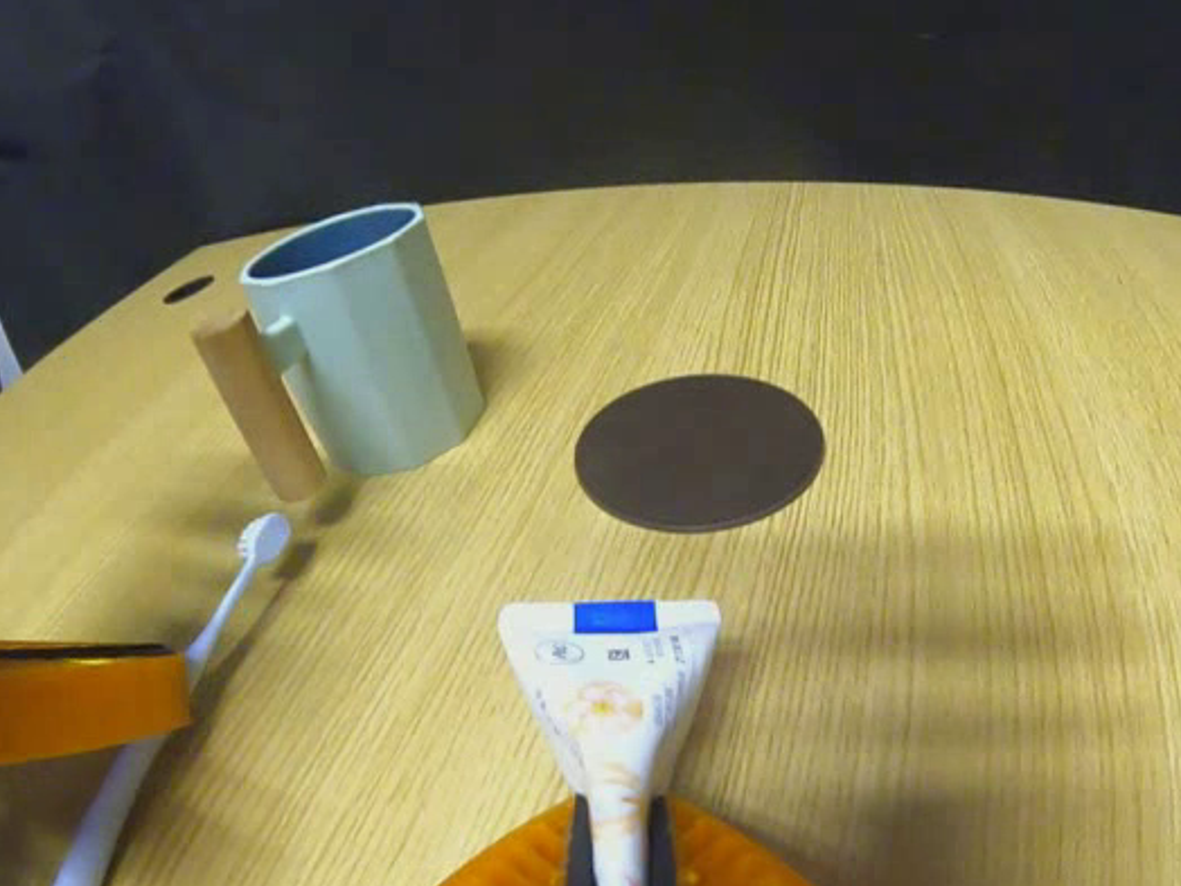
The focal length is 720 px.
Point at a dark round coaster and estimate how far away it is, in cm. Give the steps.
Location: (699, 452)
Edges: (575, 453), (823, 453)
Size in the image = 823 - 575 = 248 px
True size ≈ 8.5 cm
Distance from the camera = focal length · true size / size in the image = 720 · 8.5 / 248 = 24.7 cm
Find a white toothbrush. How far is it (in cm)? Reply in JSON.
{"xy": [89, 862], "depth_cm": 13.9}
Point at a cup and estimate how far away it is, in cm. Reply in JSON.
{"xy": [339, 339], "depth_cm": 22.4}
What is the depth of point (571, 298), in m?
0.35
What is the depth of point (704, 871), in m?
0.11
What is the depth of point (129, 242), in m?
0.57
